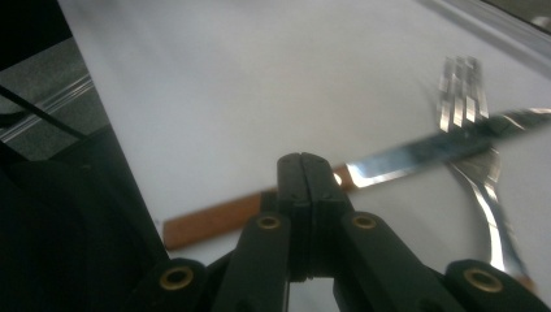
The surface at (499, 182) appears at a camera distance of 135 mm.
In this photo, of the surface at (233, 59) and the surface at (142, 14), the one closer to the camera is the surface at (233, 59).
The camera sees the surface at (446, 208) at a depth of 134 mm.
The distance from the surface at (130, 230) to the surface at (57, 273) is 45 mm.
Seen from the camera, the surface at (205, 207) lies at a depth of 155 mm.
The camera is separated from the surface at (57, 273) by 168 mm.
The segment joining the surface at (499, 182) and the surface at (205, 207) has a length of 148 mm.
